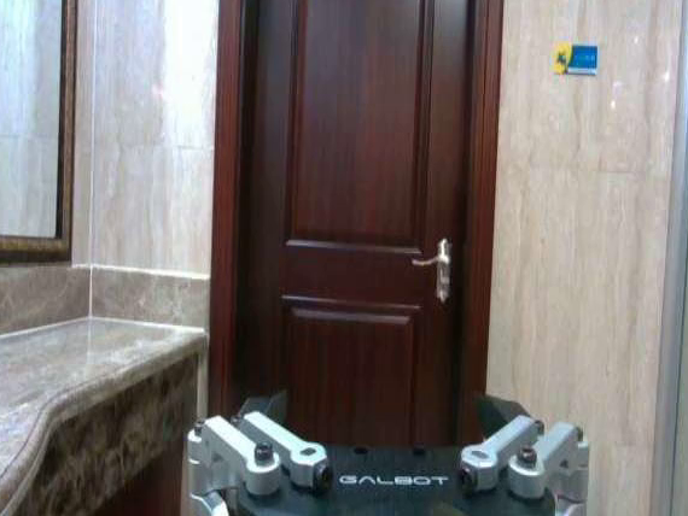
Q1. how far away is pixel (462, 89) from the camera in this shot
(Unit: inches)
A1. about 50.0 inches

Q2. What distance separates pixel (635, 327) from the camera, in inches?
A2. about 44.3 inches

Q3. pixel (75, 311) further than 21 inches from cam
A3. yes

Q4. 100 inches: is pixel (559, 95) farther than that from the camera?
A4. no

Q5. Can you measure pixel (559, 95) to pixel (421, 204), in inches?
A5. about 18.6 inches

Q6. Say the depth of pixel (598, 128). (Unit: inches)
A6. about 45.0 inches

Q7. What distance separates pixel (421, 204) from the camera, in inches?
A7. about 50.2 inches

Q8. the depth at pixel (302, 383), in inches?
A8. about 50.8 inches

